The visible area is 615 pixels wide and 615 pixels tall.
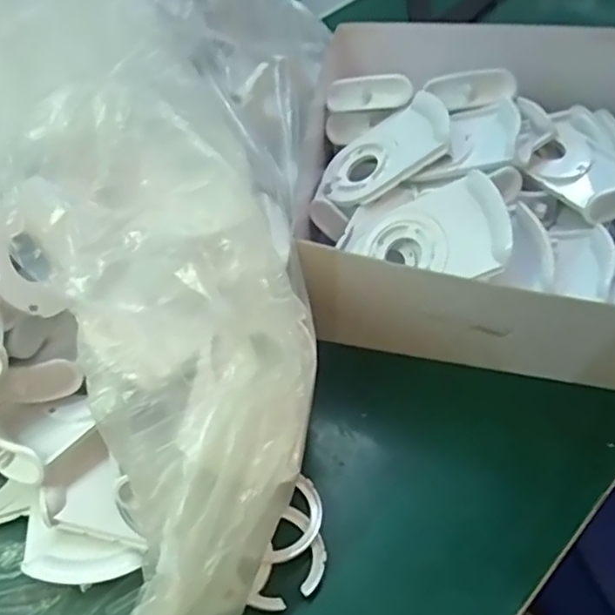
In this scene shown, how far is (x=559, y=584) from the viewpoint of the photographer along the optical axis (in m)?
0.893

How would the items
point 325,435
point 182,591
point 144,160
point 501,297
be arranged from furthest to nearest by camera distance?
point 325,435 > point 501,297 > point 144,160 > point 182,591

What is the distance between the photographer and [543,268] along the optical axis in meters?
0.339

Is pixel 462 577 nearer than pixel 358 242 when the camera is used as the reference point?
Yes

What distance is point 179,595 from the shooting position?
0.239 meters

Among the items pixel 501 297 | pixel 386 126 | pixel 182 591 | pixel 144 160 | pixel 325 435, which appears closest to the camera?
pixel 182 591

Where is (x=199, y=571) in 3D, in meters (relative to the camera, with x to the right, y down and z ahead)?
(-0.042, 0.104, 0.246)

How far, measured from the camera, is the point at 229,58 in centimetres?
38.9

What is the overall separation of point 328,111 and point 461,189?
0.412ft

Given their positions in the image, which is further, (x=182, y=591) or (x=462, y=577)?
(x=462, y=577)

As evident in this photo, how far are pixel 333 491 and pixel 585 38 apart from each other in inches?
12.69

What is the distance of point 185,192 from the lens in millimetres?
282

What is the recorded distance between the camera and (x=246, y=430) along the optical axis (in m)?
0.262

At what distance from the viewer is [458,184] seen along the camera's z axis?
1.115 ft

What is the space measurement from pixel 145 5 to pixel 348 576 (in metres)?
0.309

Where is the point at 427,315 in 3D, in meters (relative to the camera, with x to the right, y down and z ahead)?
(0.065, 0.004, 0.341)

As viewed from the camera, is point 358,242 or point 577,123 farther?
point 577,123

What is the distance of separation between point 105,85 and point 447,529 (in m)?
0.276

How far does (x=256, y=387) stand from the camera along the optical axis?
0.872ft

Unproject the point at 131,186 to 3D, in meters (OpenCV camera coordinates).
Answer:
(-0.079, -0.054, 0.281)

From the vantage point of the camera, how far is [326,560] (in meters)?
0.310

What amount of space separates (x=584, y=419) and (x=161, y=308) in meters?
0.255

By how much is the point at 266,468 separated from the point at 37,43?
0.242 metres
